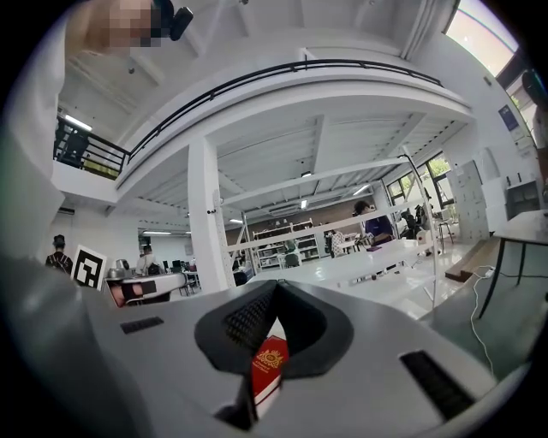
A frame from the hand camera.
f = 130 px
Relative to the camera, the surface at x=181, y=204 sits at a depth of 126 in.
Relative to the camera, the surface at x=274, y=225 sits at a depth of 172 in.
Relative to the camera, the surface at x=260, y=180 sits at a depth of 122 in.
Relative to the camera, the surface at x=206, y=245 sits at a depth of 39 in.
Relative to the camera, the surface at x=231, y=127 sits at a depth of 46 in.
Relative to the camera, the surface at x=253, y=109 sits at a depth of 43 in.
